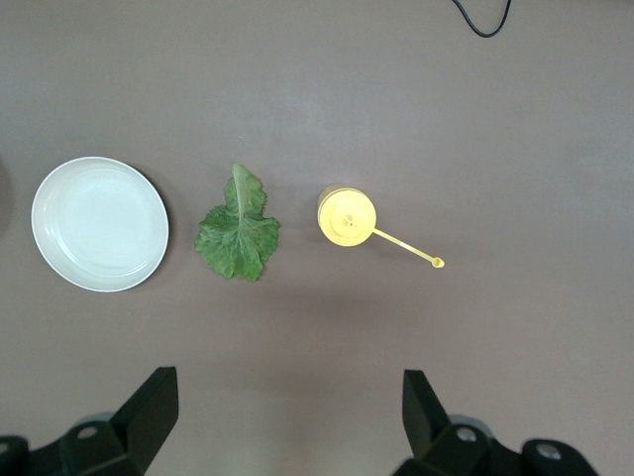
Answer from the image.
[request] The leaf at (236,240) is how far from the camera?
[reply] 22.2 inches
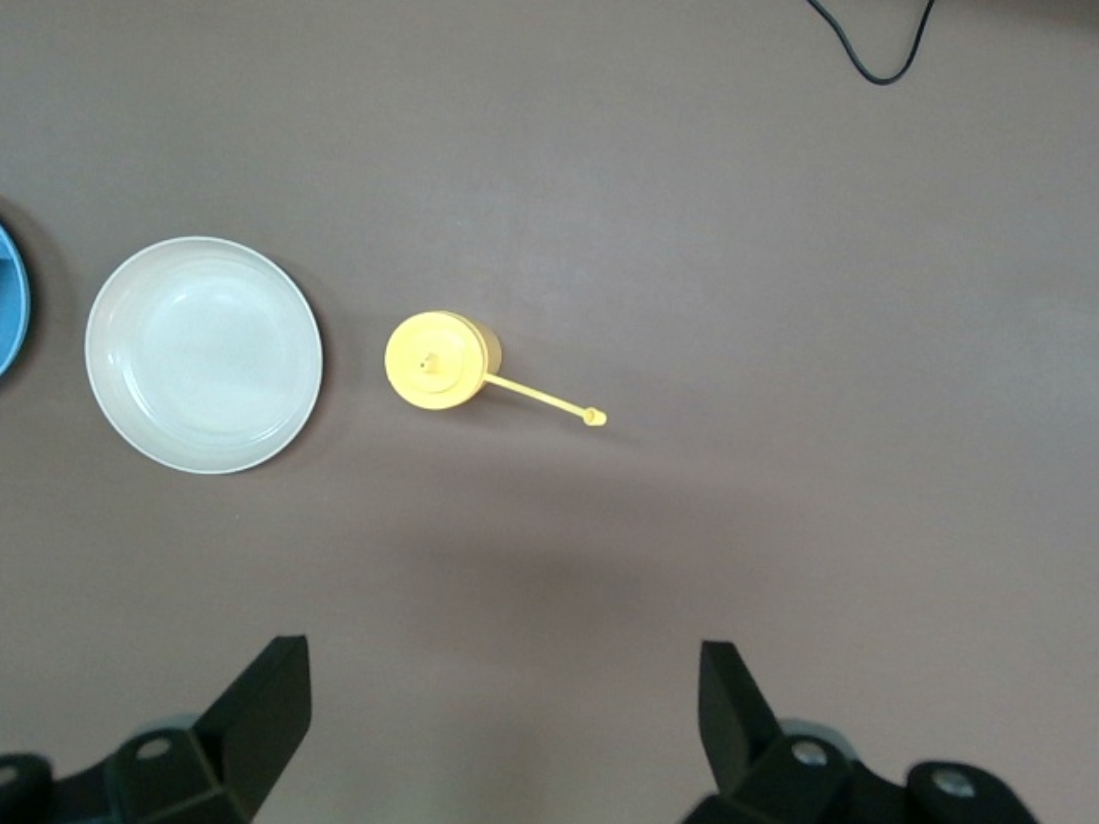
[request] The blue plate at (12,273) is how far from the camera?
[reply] 21.9 inches
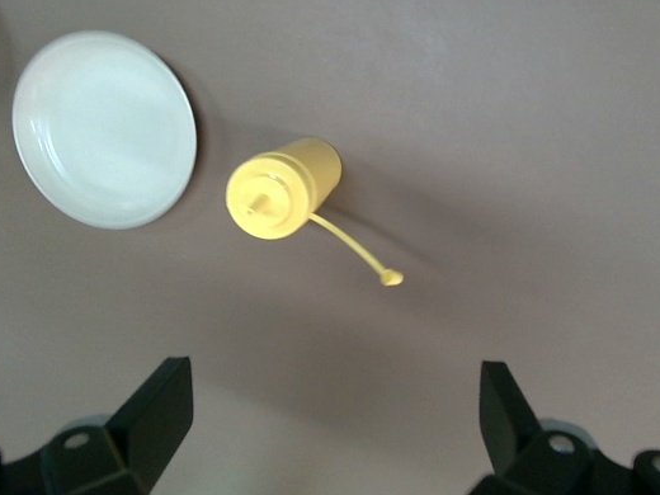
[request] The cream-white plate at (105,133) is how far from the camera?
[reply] 20.6 inches
